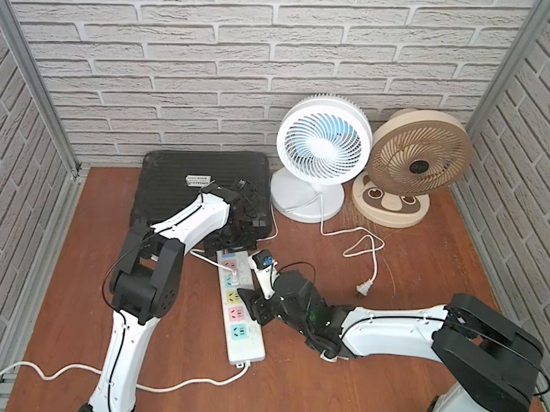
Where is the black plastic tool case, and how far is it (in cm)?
(167, 179), 108.8 cm
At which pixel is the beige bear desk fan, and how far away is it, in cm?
(416, 155), 92.0 cm
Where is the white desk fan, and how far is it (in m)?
(322, 149), 0.937 m
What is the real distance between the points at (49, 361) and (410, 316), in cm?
74.1
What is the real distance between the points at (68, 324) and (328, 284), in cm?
62.2
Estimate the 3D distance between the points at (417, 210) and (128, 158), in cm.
87.3
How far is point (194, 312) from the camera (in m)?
0.936
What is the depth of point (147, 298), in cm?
59.1
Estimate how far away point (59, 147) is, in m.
1.166
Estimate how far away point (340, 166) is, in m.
0.957
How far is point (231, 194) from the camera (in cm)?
78.3
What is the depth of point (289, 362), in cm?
86.2
